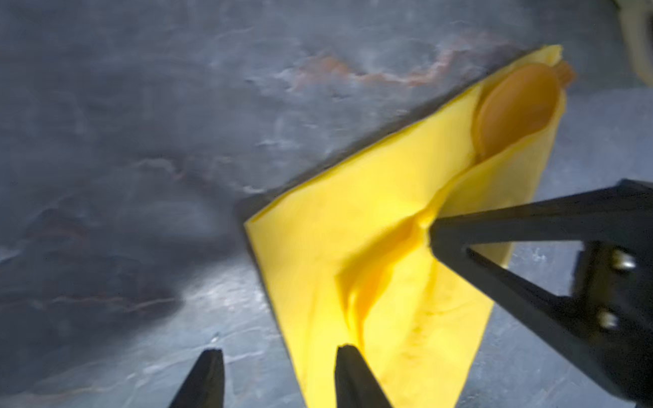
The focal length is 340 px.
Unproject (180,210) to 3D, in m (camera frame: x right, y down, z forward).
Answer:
(-0.046, 0.002, 0.100)

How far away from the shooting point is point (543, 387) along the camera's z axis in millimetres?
329

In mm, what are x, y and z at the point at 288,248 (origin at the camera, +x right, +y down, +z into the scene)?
(-15, 15, 127)

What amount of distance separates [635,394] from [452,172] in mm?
94

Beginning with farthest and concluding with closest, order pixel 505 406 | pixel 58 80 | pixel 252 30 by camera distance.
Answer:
pixel 505 406 → pixel 252 30 → pixel 58 80

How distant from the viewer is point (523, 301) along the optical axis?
0.514ft

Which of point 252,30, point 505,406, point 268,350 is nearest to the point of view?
point 252,30

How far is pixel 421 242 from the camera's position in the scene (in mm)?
165

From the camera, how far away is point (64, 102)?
7.5cm

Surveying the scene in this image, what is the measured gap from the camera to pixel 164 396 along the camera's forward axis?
0.112m

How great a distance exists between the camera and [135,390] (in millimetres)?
106

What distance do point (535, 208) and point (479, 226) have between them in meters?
0.023

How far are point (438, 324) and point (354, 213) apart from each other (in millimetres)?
81

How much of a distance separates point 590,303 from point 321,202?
4.42 inches

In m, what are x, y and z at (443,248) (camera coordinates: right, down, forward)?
(0.052, 0.018, 0.169)

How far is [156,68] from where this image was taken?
86mm

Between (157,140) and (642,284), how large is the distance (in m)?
0.163

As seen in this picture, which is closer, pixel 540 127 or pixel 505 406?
pixel 540 127

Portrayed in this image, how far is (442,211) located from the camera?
173 millimetres

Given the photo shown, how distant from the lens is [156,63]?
0.086 metres

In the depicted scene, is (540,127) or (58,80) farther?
(540,127)

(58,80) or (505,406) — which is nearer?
(58,80)
